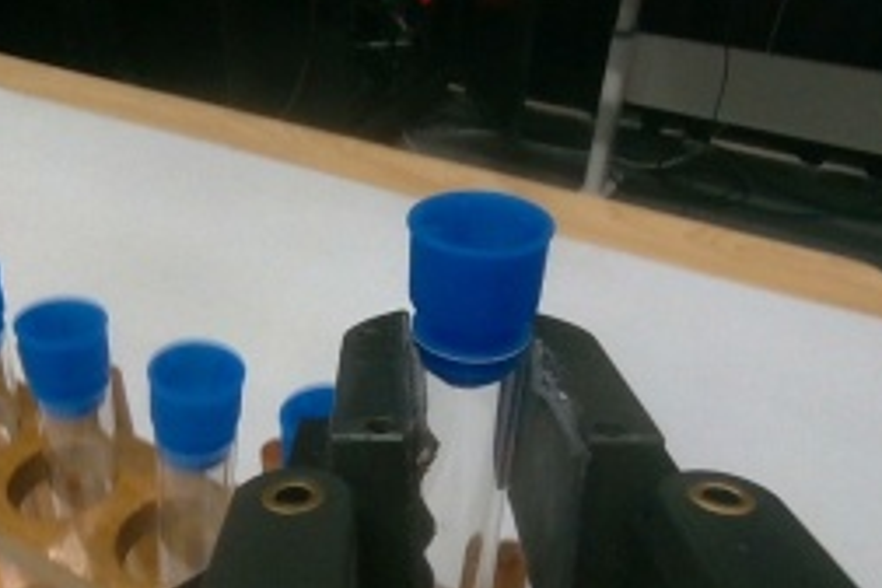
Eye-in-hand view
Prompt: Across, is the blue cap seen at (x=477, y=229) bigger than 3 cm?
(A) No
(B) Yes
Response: (A)

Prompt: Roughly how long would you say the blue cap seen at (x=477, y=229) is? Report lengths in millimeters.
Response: 18 mm

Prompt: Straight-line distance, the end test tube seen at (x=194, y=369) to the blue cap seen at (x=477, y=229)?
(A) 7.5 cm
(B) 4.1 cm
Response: (A)

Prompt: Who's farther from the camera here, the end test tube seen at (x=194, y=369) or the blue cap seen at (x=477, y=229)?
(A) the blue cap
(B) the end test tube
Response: (B)

